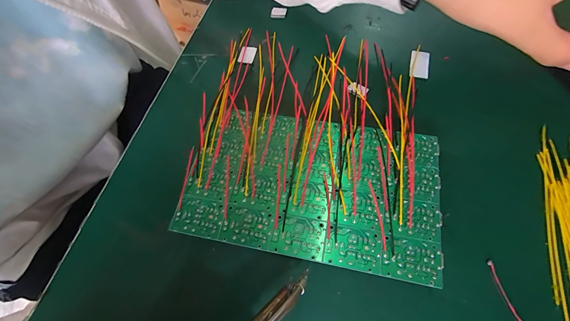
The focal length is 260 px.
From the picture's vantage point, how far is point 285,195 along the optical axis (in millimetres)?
183

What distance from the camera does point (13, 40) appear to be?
183 mm

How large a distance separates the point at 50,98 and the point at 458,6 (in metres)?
0.314

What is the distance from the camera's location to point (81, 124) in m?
0.243

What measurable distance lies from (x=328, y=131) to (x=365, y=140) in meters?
0.029

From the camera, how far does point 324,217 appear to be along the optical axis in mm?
175

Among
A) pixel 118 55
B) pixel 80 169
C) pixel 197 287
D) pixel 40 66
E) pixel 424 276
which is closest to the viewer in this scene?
pixel 424 276

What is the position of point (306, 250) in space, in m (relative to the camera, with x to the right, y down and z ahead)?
(0.014, 0.057, 0.167)

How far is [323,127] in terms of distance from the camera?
20.3 cm

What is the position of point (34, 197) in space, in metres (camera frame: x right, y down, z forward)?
(-0.208, 0.031, 0.216)

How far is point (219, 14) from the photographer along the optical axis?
0.280 m

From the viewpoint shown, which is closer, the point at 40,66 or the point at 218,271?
the point at 218,271

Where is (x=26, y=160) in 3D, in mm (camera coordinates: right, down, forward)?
(-207, 0, 209)

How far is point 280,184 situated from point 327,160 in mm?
39

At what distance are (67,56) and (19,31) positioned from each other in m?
0.031

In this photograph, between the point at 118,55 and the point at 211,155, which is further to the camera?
the point at 118,55

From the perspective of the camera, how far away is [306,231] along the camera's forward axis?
172 millimetres

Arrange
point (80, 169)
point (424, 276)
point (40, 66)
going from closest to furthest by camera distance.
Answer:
1. point (424, 276)
2. point (40, 66)
3. point (80, 169)

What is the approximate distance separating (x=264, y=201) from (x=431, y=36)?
217 millimetres

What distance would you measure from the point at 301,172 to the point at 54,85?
0.711 ft

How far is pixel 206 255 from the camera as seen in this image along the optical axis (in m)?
0.185

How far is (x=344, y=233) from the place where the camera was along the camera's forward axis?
169mm
